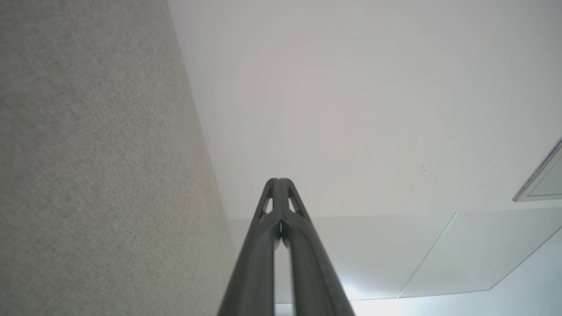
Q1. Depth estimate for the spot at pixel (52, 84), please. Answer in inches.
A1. 5.0 inches.

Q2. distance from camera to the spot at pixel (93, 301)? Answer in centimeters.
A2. 15.3 centimeters.

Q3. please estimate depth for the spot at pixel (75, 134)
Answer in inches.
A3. 5.6 inches.

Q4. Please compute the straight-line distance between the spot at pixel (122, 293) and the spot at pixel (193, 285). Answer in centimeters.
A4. 15.2 centimeters.

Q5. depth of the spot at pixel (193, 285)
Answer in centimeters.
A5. 31.3 centimeters.

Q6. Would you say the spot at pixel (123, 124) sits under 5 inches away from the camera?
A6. No.

